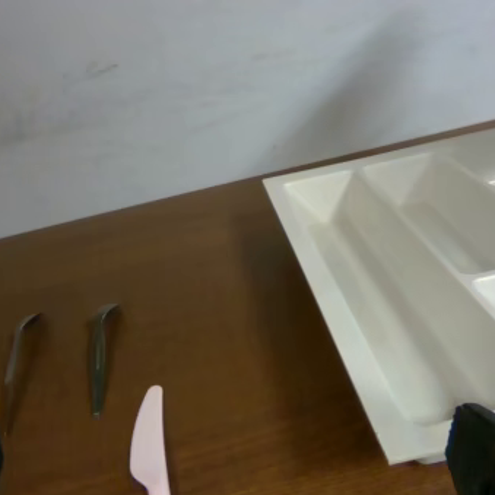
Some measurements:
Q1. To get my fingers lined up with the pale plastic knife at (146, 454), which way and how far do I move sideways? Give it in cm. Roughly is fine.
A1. left by 5

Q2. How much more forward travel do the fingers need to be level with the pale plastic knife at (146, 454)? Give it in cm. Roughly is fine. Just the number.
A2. 14

